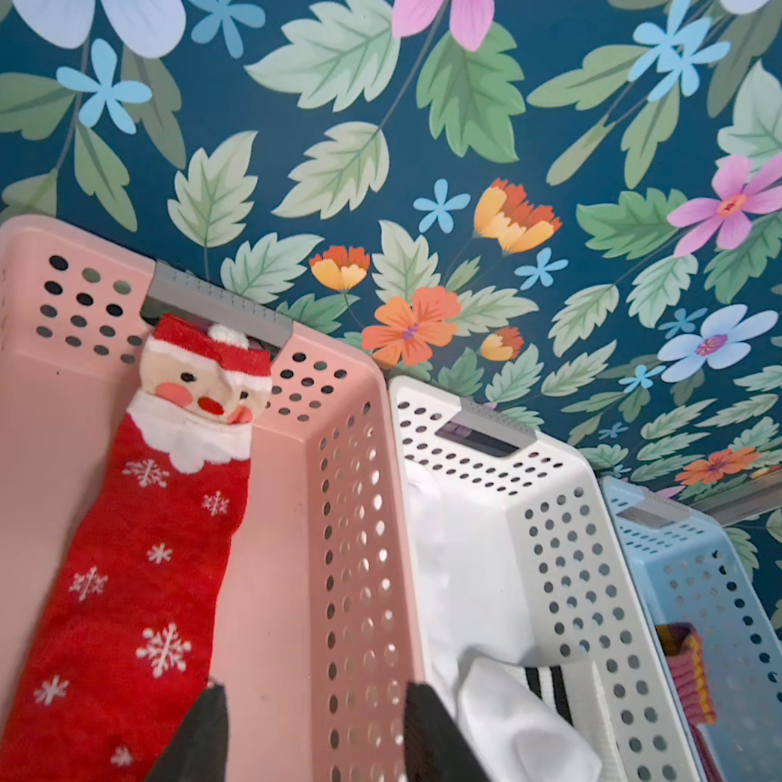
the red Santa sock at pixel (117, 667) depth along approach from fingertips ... 3.6 in
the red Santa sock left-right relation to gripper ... left
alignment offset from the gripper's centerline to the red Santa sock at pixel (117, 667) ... 3.6 in to the left, 4.1 in down
